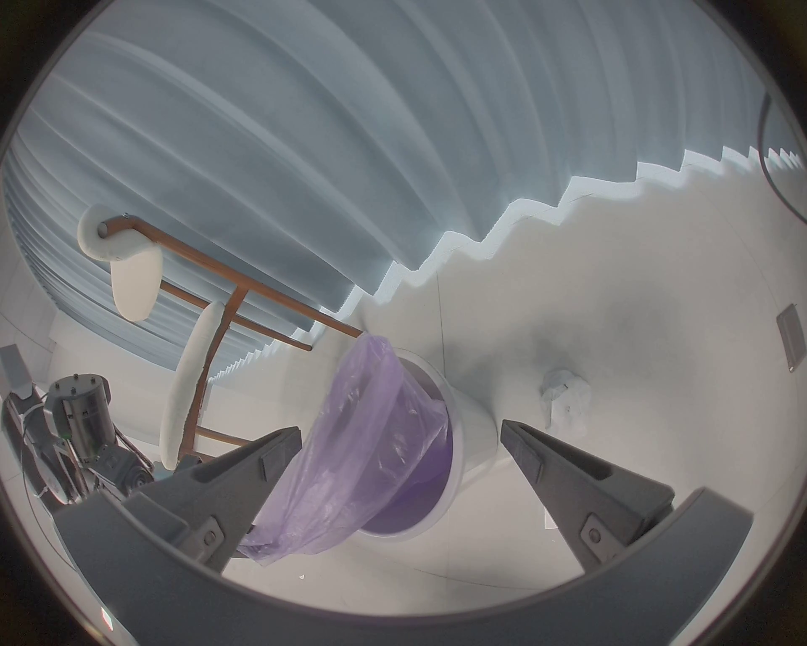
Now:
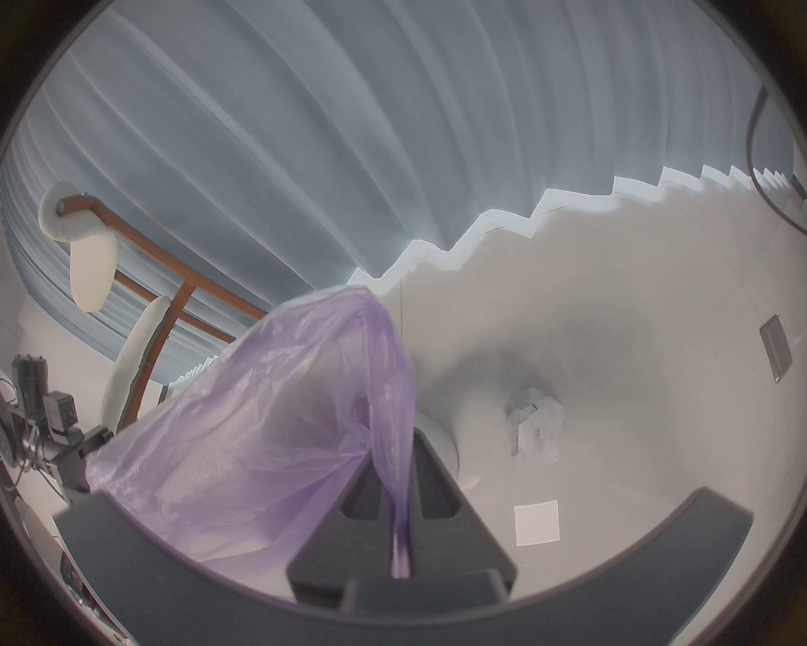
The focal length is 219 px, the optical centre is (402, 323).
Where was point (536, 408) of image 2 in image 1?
[566, 387]
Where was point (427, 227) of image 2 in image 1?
[460, 220]
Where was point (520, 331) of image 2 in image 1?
[552, 317]
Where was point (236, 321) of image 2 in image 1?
[280, 317]
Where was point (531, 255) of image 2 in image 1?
[561, 244]
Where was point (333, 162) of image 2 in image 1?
[368, 166]
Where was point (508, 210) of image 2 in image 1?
[536, 199]
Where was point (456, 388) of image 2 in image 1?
[494, 371]
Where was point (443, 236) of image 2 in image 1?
[475, 229]
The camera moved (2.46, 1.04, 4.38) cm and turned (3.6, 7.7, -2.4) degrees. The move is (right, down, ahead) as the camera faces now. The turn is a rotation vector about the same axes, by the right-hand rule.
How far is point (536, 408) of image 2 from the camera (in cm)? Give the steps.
Same point in image 1: (566, 387)
Lens distortion: too large to triangulate
Estimated depth ≈ 24.6 cm
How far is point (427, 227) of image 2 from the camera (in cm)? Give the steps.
Same point in image 1: (460, 220)
Lens distortion: too large to triangulate
Estimated depth ≈ 49.1 cm
